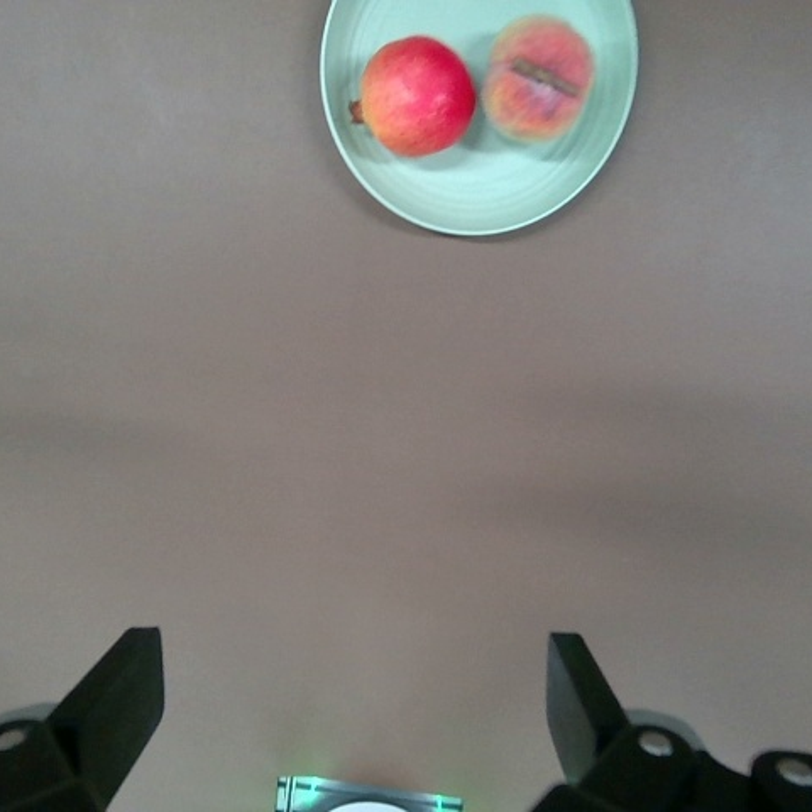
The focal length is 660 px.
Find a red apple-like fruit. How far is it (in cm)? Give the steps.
Position in the image: (420, 97)
Edges: (370, 59), (462, 134)
Size in the image = sqrt((462 - 370)^2 + (134 - 59)^2) = 119 px
Actual size ≈ 8.1 cm
Distance = focal length * actual size / size in the image = 660 * 8.1 / 119 = 44.9 cm
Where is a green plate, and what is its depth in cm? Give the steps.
Position in the image: (491, 185)
Edges: (327, 117), (626, 117)
Size in the image = 626 - 327 = 299 px
Actual size ≈ 22.2 cm
Distance = focal length * actual size / size in the image = 660 * 22.2 / 299 = 49.0 cm
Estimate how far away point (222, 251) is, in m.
0.531
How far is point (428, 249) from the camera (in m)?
0.527
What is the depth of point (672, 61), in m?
0.483
